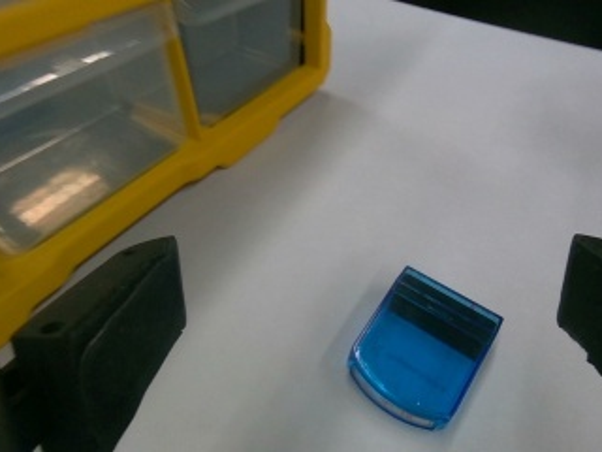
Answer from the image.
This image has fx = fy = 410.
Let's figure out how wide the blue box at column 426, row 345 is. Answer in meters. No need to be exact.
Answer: Approx. 0.05 m.
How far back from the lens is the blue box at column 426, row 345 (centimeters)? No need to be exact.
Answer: Approx. 18 cm.
